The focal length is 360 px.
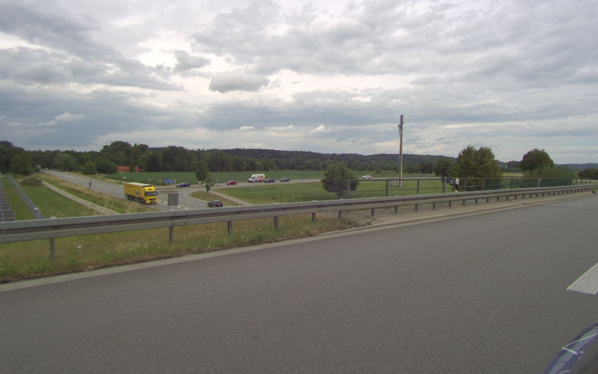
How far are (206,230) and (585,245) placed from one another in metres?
8.74

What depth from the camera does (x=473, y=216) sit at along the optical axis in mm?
12874

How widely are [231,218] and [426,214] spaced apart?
797 cm

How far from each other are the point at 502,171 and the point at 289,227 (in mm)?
64211

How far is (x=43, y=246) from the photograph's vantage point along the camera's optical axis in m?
7.83

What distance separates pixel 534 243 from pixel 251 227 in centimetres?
657

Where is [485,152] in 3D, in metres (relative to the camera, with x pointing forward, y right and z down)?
(61.47, 31.80, -5.78)

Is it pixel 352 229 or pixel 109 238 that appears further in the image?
pixel 352 229

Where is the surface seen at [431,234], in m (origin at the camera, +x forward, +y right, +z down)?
(8.95, 3.27, 1.12)

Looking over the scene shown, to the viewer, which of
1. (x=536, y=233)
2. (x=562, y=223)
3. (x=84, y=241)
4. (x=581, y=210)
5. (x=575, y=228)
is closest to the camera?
(x=84, y=241)

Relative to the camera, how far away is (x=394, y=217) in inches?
460

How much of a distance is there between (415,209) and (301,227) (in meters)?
6.66

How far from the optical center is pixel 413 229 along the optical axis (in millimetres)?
9827

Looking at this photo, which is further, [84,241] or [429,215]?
[429,215]

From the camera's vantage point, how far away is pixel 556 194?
2600cm

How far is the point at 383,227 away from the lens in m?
10.2

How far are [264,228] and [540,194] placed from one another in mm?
21562

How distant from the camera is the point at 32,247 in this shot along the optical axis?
759 cm

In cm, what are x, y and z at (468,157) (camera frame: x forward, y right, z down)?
(6427, 3018, -517)

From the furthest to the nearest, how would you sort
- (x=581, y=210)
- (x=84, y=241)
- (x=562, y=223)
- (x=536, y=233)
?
(x=581, y=210), (x=562, y=223), (x=536, y=233), (x=84, y=241)

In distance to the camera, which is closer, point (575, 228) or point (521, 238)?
point (521, 238)

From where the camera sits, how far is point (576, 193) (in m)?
28.1

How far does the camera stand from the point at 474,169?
2417 inches
